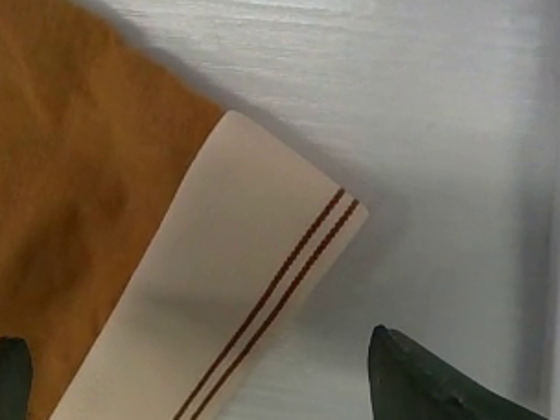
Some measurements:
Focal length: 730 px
<question>I'd like the distance from the camera to the waistband at (220, 288).
A) 16.6 cm
B) 33.9 cm
C) 8.1 cm</question>
<answer>A) 16.6 cm</answer>
<question>I'd like the distance from the camera to the spot at (387, 347).
A) 7.5 cm
B) 13.6 cm</question>
<answer>B) 13.6 cm</answer>
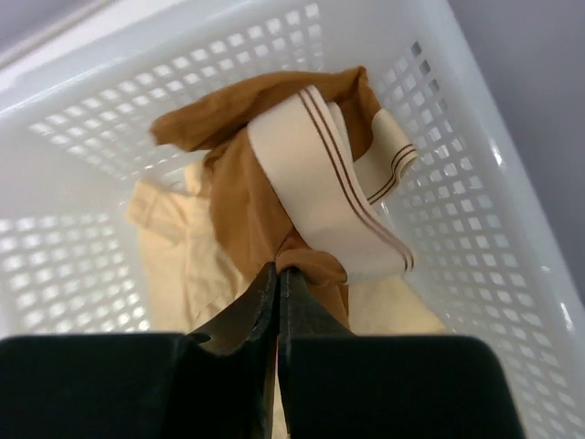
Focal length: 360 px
<question>I'd like the distance from the camera to the white basket at (494, 210).
A) 17.8 cm
B) 27.0 cm</question>
<answer>A) 17.8 cm</answer>
<question>I'd like the distance from the camera to the spot at (236, 316).
A) 2.9 cm
B) 5.0 cm
C) 8.8 cm</question>
<answer>C) 8.8 cm</answer>
